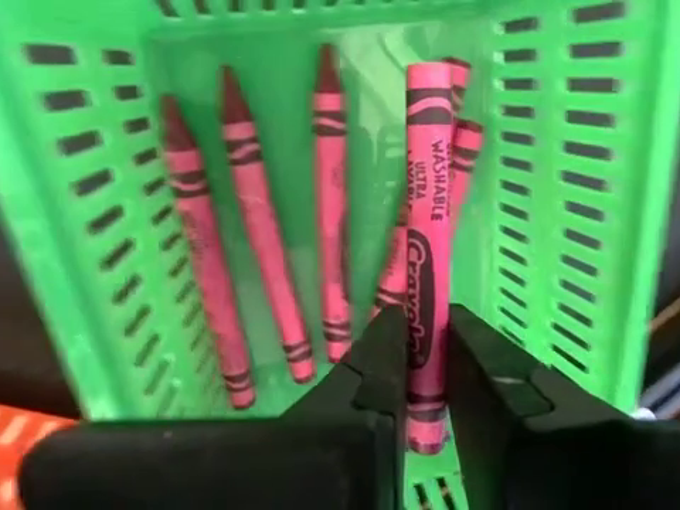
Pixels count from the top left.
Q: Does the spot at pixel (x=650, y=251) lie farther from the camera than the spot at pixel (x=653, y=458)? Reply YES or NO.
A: YES
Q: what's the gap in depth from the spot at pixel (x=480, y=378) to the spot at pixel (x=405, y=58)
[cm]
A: 4.6
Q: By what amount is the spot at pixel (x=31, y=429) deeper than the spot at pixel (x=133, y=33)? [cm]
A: 3.6
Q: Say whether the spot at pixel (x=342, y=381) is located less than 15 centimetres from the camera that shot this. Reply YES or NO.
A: YES
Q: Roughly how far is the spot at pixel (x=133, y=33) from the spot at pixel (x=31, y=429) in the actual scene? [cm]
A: 11.4
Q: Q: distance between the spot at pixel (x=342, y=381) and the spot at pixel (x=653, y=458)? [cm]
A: 4.3
